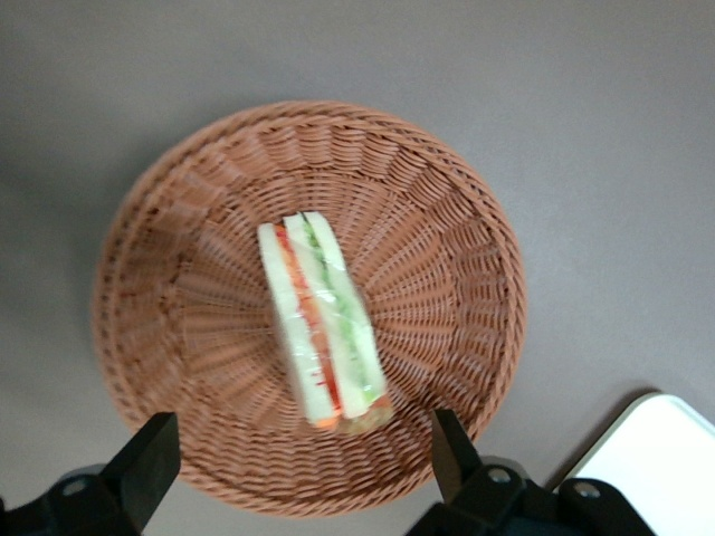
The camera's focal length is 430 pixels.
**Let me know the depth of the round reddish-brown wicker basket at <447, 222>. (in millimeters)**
Roughly 317 millimeters from the viewpoint.

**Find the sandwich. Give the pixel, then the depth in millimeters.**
<325, 334>, 260 millimeters

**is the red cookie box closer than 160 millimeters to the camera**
I don't see the red cookie box anywhere in the frame.

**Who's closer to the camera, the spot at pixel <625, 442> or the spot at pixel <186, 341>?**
The spot at pixel <186, 341> is in front.

